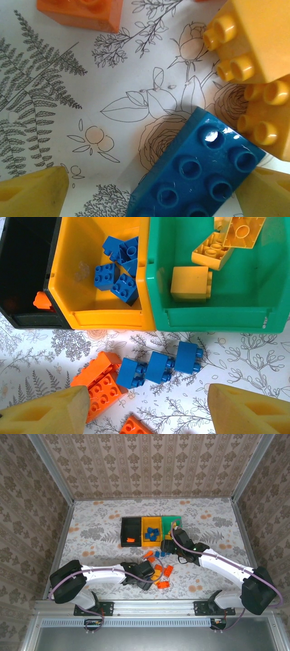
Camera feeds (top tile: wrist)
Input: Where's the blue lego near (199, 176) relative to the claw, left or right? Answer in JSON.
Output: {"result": "right"}
